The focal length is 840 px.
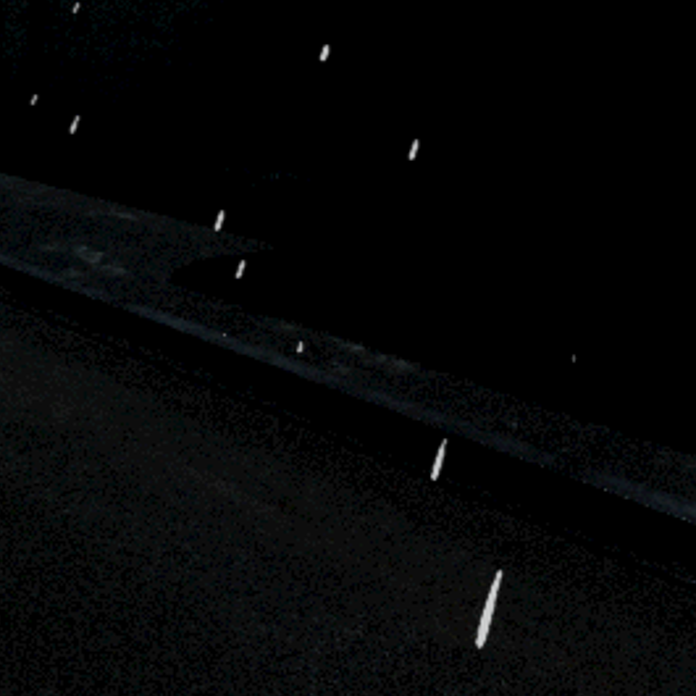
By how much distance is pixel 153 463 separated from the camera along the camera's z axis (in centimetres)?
639

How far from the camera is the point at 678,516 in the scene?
631cm

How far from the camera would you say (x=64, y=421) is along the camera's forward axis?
268 inches

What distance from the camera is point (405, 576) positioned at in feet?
18.2

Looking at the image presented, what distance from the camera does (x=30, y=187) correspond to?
54.4ft

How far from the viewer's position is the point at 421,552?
5845mm

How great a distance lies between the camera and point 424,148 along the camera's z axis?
1271cm
